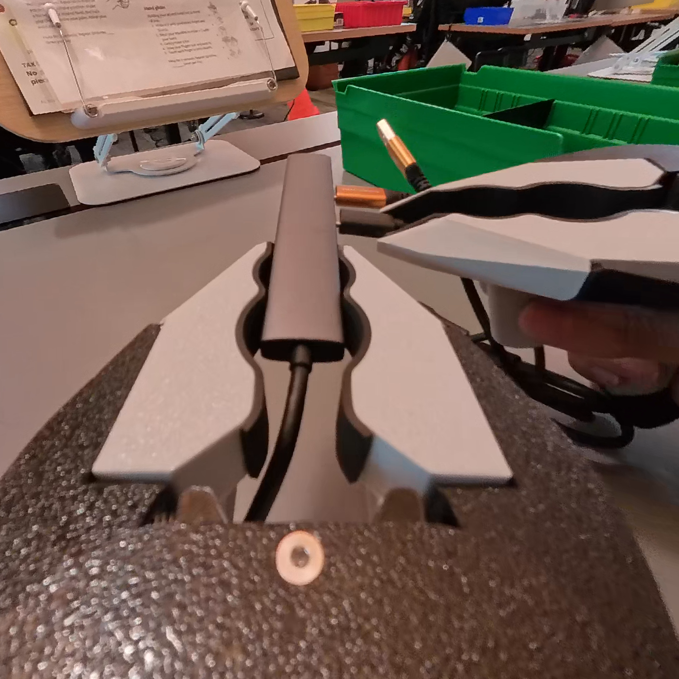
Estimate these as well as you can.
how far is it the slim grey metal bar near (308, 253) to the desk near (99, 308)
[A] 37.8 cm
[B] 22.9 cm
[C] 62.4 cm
B
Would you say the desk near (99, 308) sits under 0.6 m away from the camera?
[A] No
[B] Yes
B
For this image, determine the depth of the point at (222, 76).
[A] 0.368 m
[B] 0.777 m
A
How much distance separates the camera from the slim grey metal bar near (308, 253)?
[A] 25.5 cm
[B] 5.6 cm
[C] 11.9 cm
C
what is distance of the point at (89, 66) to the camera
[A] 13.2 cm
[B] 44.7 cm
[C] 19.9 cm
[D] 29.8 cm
D
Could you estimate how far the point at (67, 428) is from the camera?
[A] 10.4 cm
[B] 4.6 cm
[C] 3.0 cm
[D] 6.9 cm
D
